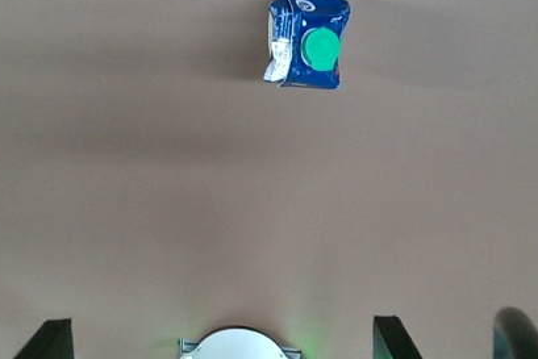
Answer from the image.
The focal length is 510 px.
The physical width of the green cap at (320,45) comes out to 3.2 centimetres.
